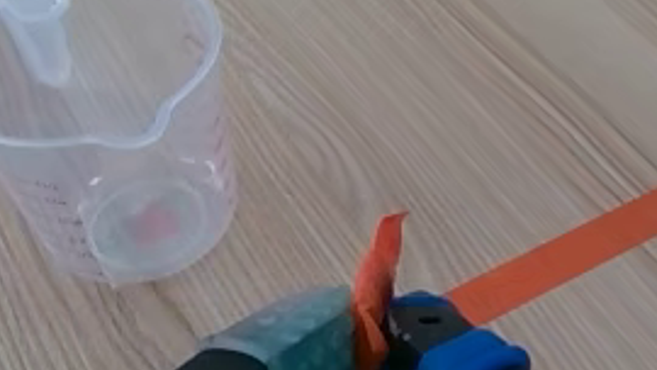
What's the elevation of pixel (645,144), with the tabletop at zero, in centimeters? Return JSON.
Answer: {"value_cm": 0.0}
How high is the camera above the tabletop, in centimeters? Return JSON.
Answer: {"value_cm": 29.1}
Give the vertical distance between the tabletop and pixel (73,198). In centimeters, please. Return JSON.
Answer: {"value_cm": 5.8}
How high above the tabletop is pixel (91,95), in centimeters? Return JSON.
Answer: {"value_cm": 4.2}
